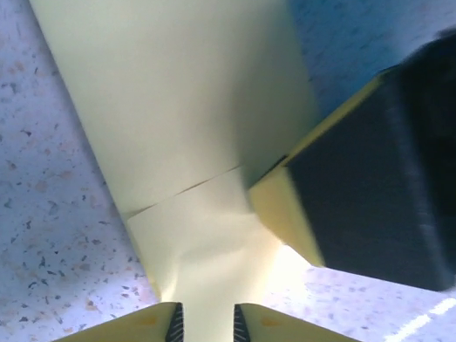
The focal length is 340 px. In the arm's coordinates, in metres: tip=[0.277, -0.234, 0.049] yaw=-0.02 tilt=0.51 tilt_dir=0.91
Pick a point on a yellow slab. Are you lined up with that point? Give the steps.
Yellow slab: at (208, 250)
Spot straight below the gripper: (173, 271)
Gap right in the picture ≈ 0.015 m
Gap up in the picture ≈ 0.007 m
Picture right, in the arm's axes = (cos(yaw), sin(yaw)) = (cos(-0.02), sin(-0.02)) = (1.000, -0.020)
Picture up, in the arm's axes = (-sin(yaw), cos(yaw)) = (0.020, 1.000)
Move = gap right * picture right + gap up * picture up = 0.015 * (1.000, -0.020) + 0.007 * (0.020, 1.000) = (0.015, 0.007) m
New position = tip + move = (0.277, -0.234) + (0.015, 0.007) = (0.292, -0.227) m
Distance to move = sqrt(0.015^2 + 0.007^2) = 0.017 m
Lined up (within 0.02 m)? 0.017 < 0.02, so yes
